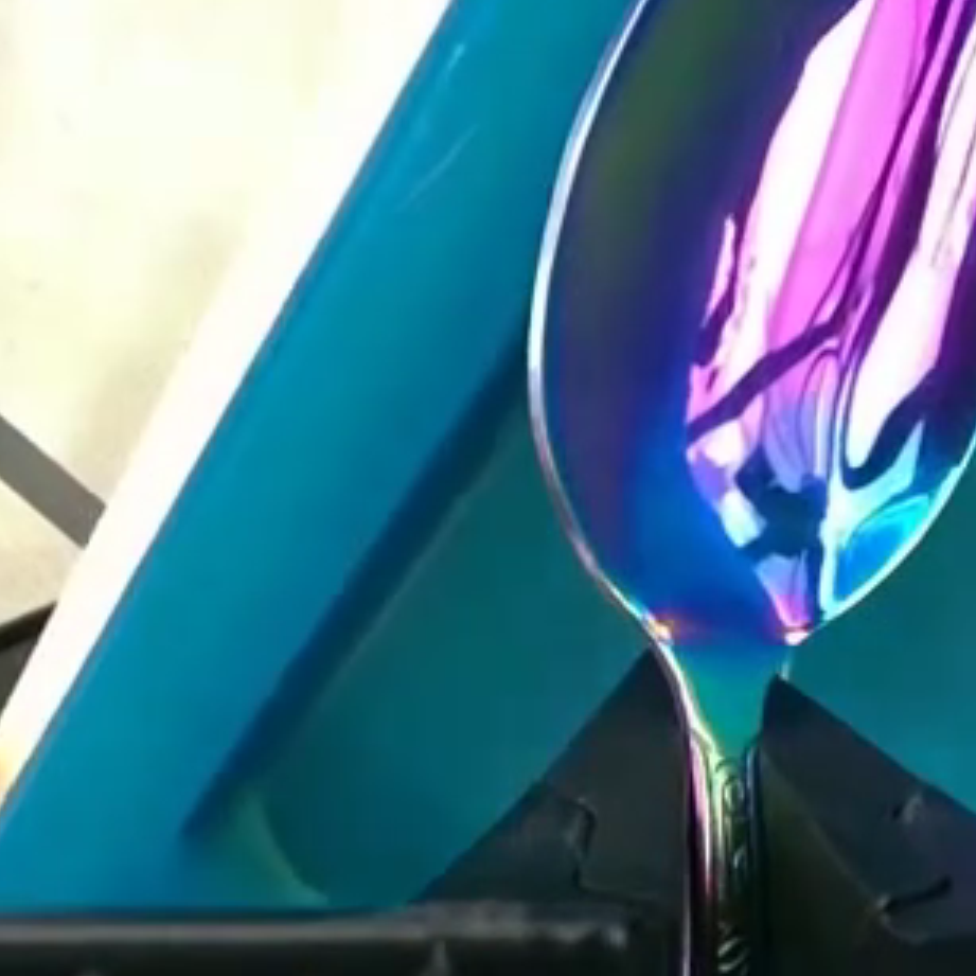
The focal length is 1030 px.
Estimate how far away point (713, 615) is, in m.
0.087
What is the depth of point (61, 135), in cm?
107.8
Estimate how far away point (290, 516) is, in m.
0.114
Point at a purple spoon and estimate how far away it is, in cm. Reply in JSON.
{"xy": [783, 252], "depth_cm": 8.5}
